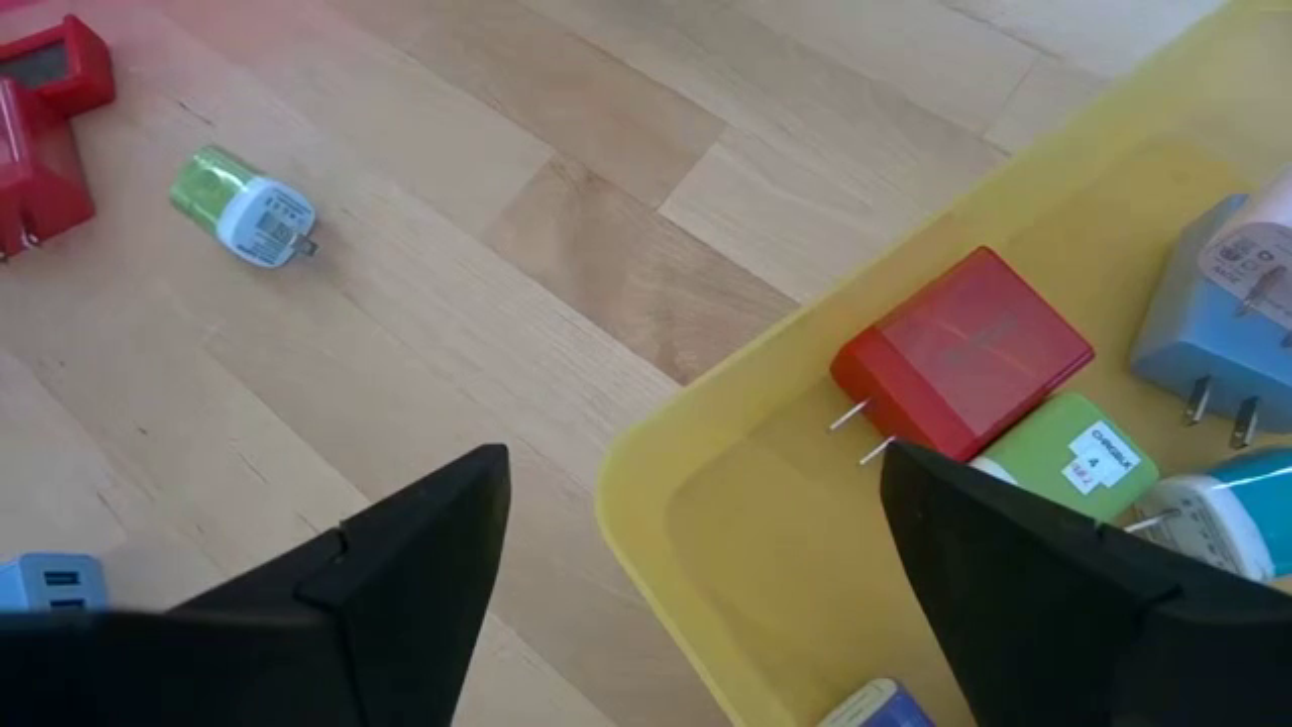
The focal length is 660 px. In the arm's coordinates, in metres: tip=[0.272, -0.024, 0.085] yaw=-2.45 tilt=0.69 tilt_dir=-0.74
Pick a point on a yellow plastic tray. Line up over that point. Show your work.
Yellow plastic tray: at (737, 497)
Spot straight below the gripper: (718, 525)
Error right in the image ≈ 0.007 m
Error up in the image ≈ 0.008 m
Image right, in the arm's axes = (cos(yaw), sin(yaw)) = (cos(-2.45), sin(-2.45)) = (-0.770, -0.638)
Image up, in the arm's axes = (-sin(yaw), cos(yaw)) = (0.638, -0.770)
Move = error right × image right + error up × image up = 0.007 × (-0.770, -0.638) + 0.008 × (0.638, -0.770) = (0.000, -0.011) m
Goal = tip + move = (0.272, -0.024) + (0.000, -0.011) = (0.272, -0.035) m
Length of the move = √(0.000² + (-0.011)²) = 0.011 m
Lined up before moving (within 0.02 m)? 0.011 < 0.02, so yes
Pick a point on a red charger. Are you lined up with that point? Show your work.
Red charger: at (949, 370)
Spot straight below the gripper: (718, 525)
Error right in the image ≈ 0.067 m
Error up in the image ≈ 0.038 m
Image right, in the arm's axes = (cos(yaw), sin(yaw)) = (cos(-2.45), sin(-2.45)) = (-0.770, -0.638)
Image up, in the arm's axes = (-sin(yaw), cos(yaw)) = (0.638, -0.770)
Move = error right × image right + error up × image up = 0.067 × (-0.770, -0.638) + 0.038 × (0.638, -0.770) = (-0.027, -0.072) m
Goal = tip + move = (0.272, -0.024) + (-0.027, -0.072) = (0.245, -0.096) m
Length of the move = √((-0.027)² + (-0.072)²) = 0.077 m
Lined up (within 0.02 m)? 0.077 ≥ 0.02, so no
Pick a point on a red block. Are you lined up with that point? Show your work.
Red block: at (47, 202)
Spot straight below the gripper: (718, 525)
Error right in the image ≈ -0.251 m
Error up in the image ≈ 0.121 m
Image right, in the arm's axes = (cos(yaw), sin(yaw)) = (cos(-2.45), sin(-2.45)) = (-0.770, -0.638)
Image up, in the arm's axes = (-sin(yaw), cos(yaw)) = (0.638, -0.770)
Move = error right × image right + error up × image up = -0.251 × (-0.770, -0.638) + 0.121 × (0.638, -0.770) = (0.270, 0.067) m
Goal = tip + move = (0.272, -0.024) + (0.270, 0.067) = (0.542, 0.043) m
Length of the move = √(0.270² + 0.067²) = 0.278 m
Lined up (within 0.02 m)? 0.278 ≥ 0.02, so no
